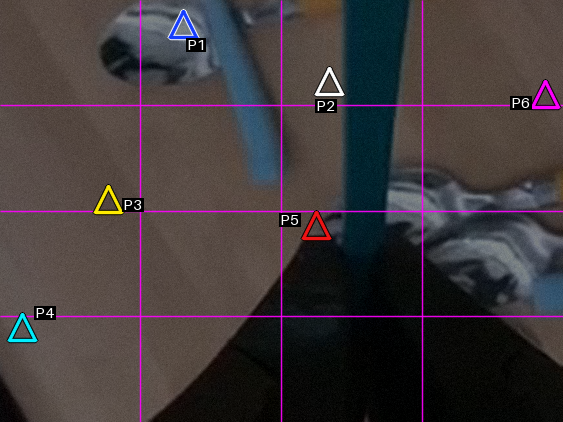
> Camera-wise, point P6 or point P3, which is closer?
Point P6.
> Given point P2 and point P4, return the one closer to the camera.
Point P2.
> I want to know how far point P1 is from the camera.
~35.6 centimeters.
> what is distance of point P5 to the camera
~37.2 centimeters.
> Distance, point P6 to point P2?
~8.7 centimeters.
